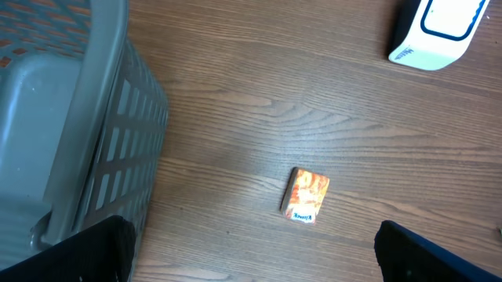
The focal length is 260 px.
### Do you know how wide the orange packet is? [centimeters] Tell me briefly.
Roughly 5.4 centimetres.

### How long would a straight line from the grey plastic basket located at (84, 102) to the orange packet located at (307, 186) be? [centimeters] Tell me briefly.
About 31.8 centimetres apart.

